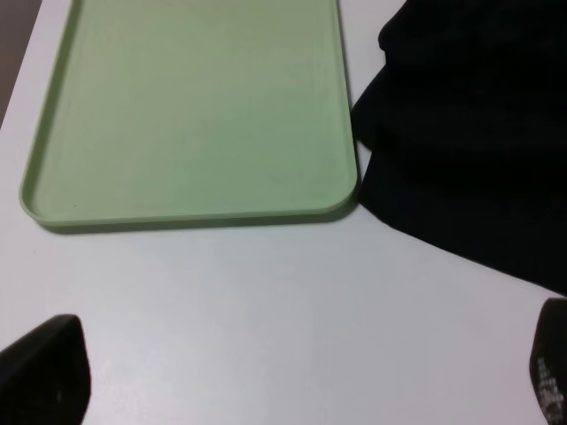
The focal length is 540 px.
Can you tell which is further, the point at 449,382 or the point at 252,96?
the point at 252,96

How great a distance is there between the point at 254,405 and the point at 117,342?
0.344 ft

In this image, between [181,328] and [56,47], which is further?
[56,47]

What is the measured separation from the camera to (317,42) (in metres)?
0.519

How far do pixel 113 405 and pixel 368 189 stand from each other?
239mm

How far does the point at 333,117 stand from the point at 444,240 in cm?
14.5

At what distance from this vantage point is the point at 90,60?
52.1cm

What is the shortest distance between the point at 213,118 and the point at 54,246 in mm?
168

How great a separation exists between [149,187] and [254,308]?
138mm

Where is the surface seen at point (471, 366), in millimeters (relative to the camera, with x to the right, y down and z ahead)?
(122, 101, 351)

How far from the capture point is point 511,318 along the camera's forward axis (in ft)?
1.202

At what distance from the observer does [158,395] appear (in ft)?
1.152

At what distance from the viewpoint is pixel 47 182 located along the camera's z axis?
0.445 meters

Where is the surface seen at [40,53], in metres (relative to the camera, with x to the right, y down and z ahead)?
(-0.236, -0.152, 0.529)

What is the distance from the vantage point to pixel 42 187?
442mm

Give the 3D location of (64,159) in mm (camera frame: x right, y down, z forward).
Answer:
(-184, -42, 457)

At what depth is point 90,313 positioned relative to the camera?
1.260 ft

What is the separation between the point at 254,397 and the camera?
34.8 cm

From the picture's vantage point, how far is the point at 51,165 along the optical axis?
455mm

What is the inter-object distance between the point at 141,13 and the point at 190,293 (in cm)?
31.9
